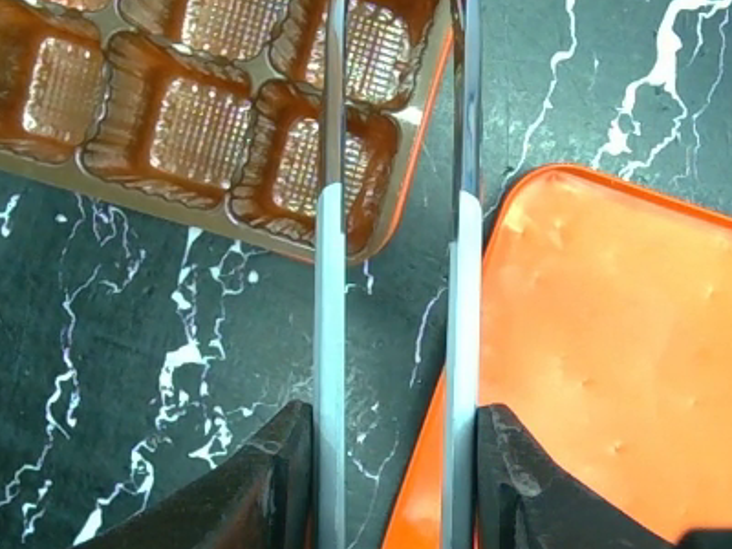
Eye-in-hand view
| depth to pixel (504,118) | 11.4 inches |
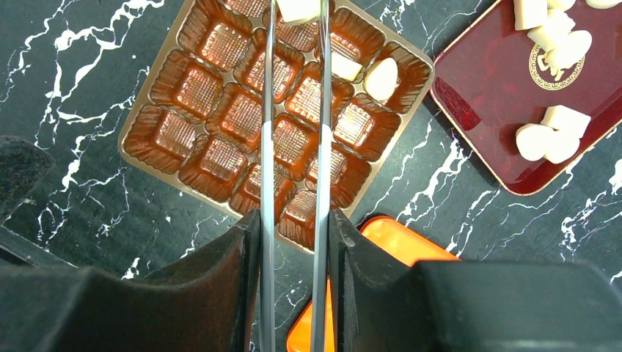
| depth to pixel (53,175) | 11.6 inches |
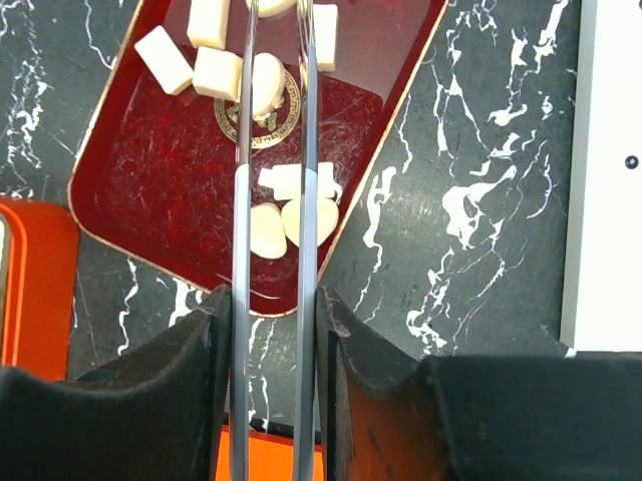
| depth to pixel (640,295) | 10.3 inches |
